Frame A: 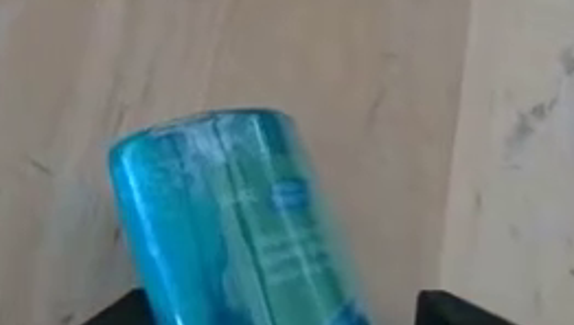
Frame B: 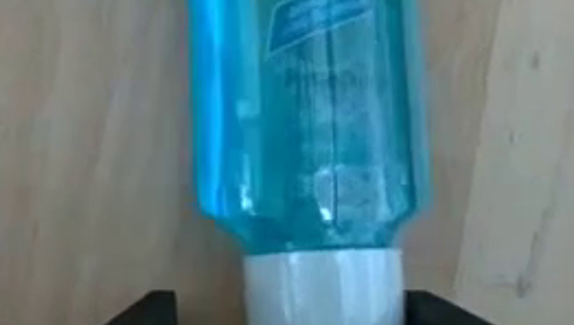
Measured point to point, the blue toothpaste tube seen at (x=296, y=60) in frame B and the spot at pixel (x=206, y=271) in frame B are 3.4 cm apart.
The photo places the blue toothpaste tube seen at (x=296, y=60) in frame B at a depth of 9.4 cm.
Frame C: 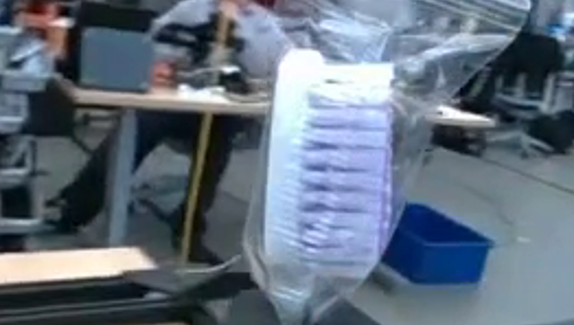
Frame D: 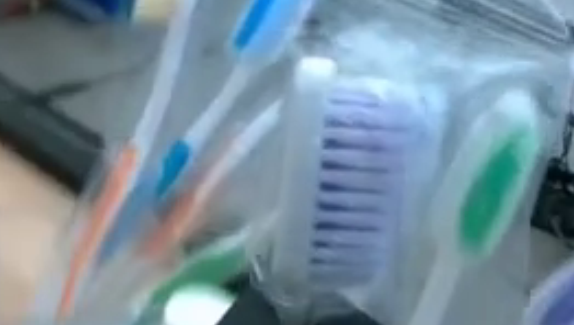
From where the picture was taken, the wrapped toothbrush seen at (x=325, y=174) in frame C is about 11.5 cm away.
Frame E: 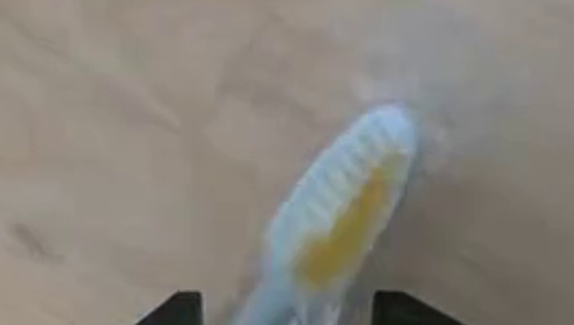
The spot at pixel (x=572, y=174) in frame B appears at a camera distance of 12.3 cm.
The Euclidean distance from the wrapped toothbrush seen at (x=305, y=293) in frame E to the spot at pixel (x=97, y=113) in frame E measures 5.5 cm.
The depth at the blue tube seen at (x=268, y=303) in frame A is 8.2 cm.
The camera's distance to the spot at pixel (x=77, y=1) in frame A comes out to 10.9 cm.
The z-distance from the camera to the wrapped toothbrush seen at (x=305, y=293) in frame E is 12.2 cm.
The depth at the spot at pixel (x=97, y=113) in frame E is 14.0 cm.
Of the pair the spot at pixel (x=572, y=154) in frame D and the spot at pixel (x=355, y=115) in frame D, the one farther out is the spot at pixel (x=572, y=154) in frame D.
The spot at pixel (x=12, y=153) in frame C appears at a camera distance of 214.3 cm.
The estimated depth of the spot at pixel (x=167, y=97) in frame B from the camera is 10.9 cm.
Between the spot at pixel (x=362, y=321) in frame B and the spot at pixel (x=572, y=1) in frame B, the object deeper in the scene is the spot at pixel (x=572, y=1) in frame B.
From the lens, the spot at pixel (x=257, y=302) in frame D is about 10.1 cm away.
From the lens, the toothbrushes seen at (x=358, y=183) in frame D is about 11.2 cm away.
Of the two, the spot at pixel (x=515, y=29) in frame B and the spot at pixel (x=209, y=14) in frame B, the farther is the spot at pixel (x=515, y=29) in frame B.
